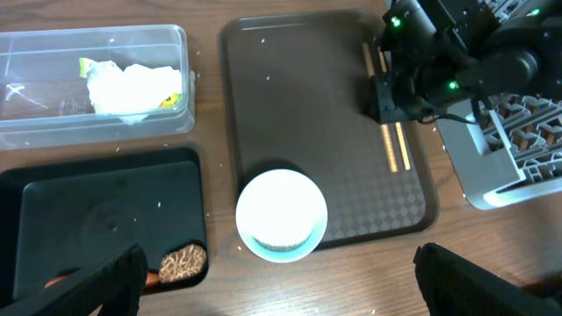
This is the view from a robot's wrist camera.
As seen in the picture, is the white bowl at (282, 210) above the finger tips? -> Yes.
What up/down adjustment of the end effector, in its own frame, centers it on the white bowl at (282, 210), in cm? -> The up/down move of the end effector in its own frame that lines it up with the white bowl at (282, 210) is 18 centimetres down.
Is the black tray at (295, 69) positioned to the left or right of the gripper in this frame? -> The black tray at (295, 69) lies to the gripper's right.
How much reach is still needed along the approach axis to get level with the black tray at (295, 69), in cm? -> Along where the gripper points, the separation between its tips and the black tray at (295, 69) is 44 centimetres.
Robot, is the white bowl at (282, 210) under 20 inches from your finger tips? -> yes
